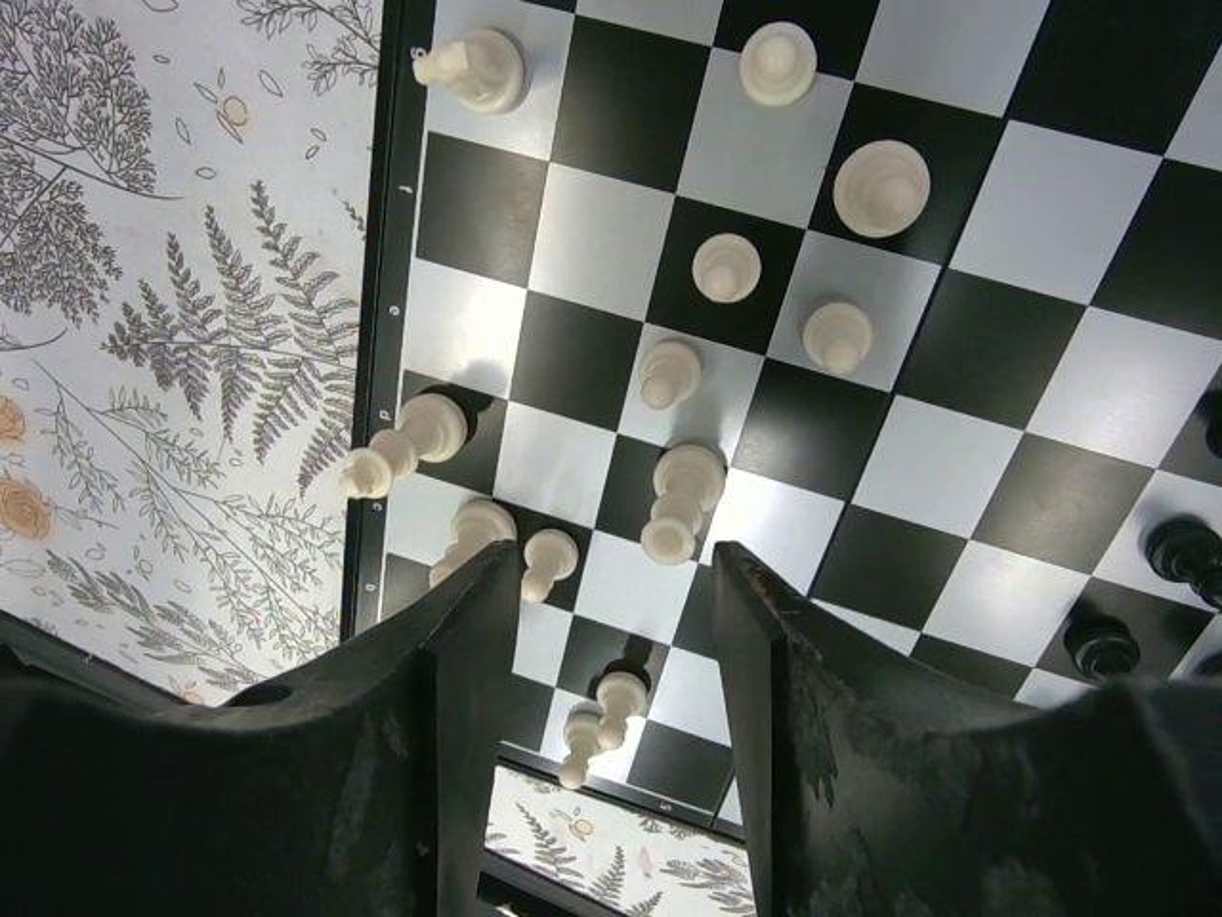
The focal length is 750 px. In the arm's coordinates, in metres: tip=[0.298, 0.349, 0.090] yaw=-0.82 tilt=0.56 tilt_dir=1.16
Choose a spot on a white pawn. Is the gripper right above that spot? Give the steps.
White pawn: at (690, 476)
Where the gripper would land: (648, 493)
Error right in the picture ≈ 0.008 m
Error up in the picture ≈ 0.000 m
Picture right, in the arm's axes = (cos(yaw), sin(yaw)) = (cos(-0.82), sin(-0.82)) = (0.682, -0.731)
Picture up, in the arm's axes = (-sin(yaw), cos(yaw)) = (0.731, 0.682)
Move = error right × picture right + error up × picture up = 0.008 × (0.682, -0.731) + 0.000 × (0.731, 0.682) = (0.005, -0.006) m
Goal = tip + move = (0.298, 0.349) + (0.005, -0.006) = (0.303, 0.343) m
Length of the move = √(0.005² + (-0.006)²) = 0.008 m
Lined up (within 0.02 m)? 0.008 < 0.02, so yes
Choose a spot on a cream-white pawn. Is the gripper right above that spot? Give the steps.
Cream-white pawn: at (548, 554)
Where the gripper would land: (648, 493)
Error right in the picture ≈ -0.034 m
Error up in the picture ≈ -0.030 m
Picture right, in the arm's axes = (cos(yaw), sin(yaw)) = (cos(-0.82), sin(-0.82)) = (0.682, -0.731)
Picture up, in the arm's axes = (-sin(yaw), cos(yaw)) = (0.731, 0.682)
Move = error right × picture right + error up × picture up = -0.034 × (0.682, -0.731) + (-0.030) × (0.731, 0.682) = (-0.045, 0.004) m
Goal = tip + move = (0.298, 0.349) + (-0.045, 0.004) = (0.253, 0.353) m
Length of the move = √((-0.045)² + 0.004²) = 0.045 m
Lined up (within 0.02 m)? 0.045 ≥ 0.02, so no
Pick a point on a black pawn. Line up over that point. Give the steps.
Black pawn: at (1180, 549)
Where the gripper would land: (648, 493)
Error right in the picture ≈ 0.125 m
Error up in the picture ≈ -0.011 m
Picture right, in the arm's axes = (cos(yaw), sin(yaw)) = (cos(-0.82), sin(-0.82)) = (0.682, -0.731)
Picture up, in the arm's axes = (-sin(yaw), cos(yaw)) = (0.731, 0.682)
Move = error right × picture right + error up × picture up = 0.125 × (0.682, -0.731) + (-0.011) × (0.731, 0.682) = (0.077, -0.099) m
Goal = tip + move = (0.298, 0.349) + (0.077, -0.099) = (0.375, 0.250) m
Length of the move = √(0.077² + (-0.099)²) = 0.125 m
Lined up to begin with (within 0.02 m)? 0.125 ≥ 0.02, so no
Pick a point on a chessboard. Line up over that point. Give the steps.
Chessboard: at (957, 495)
Where the gripper would land: (648, 493)
Error right in the picture ≈ 0.075 m
Error up in the picture ≈ -0.004 m
Picture right, in the arm's axes = (cos(yaw), sin(yaw)) = (cos(-0.82), sin(-0.82)) = (0.682, -0.731)
Picture up, in the arm's axes = (-sin(yaw), cos(yaw)) = (0.731, 0.682)
Move = error right × picture right + error up × picture up = 0.075 × (0.682, -0.731) + (-0.004) × (0.731, 0.682) = (0.048, -0.058) m
Goal = tip + move = (0.298, 0.349) + (0.048, -0.058) = (0.346, 0.291) m
Length of the move = √(0.048² + (-0.058)²) = 0.075 m
Lined up to begin with (within 0.02 m)? 0.075 ≥ 0.02, so no
